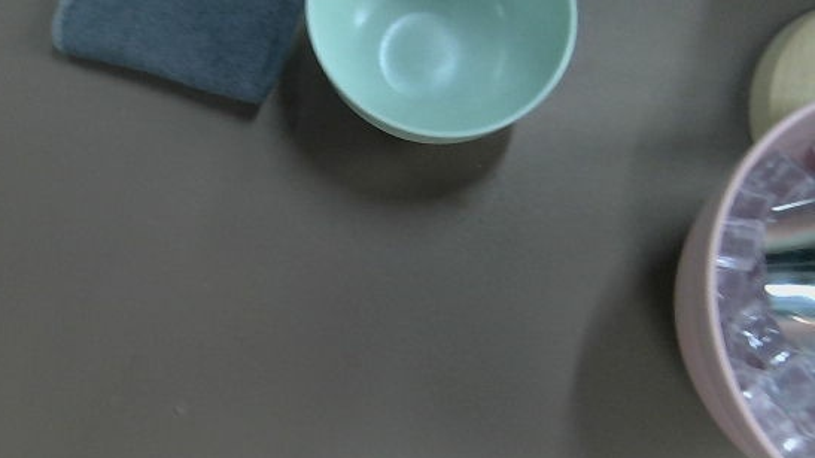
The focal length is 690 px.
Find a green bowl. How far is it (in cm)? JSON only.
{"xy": [443, 20], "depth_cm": 38.4}
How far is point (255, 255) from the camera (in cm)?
37.5
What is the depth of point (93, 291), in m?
0.370
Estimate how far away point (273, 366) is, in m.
0.366
